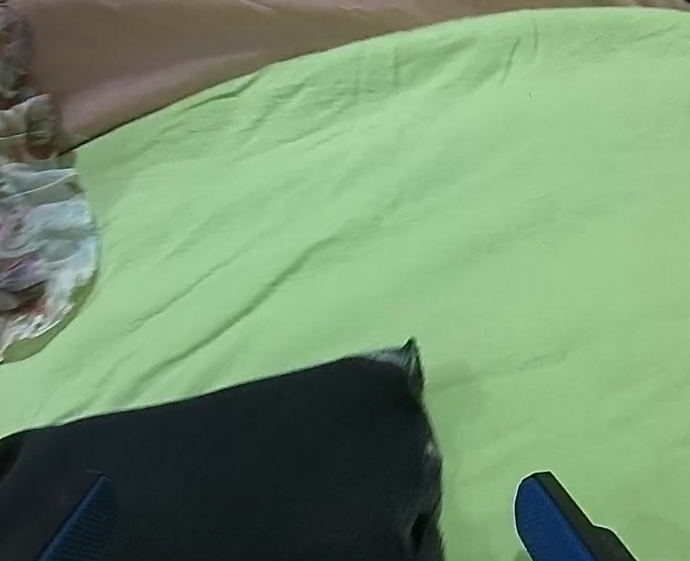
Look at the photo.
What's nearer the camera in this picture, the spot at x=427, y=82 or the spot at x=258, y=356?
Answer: The spot at x=258, y=356.
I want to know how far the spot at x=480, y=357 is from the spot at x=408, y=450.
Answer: 5.4 cm.
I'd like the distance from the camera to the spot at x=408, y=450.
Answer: 15.7 cm.
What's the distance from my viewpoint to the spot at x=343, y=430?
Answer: 16.8 cm.
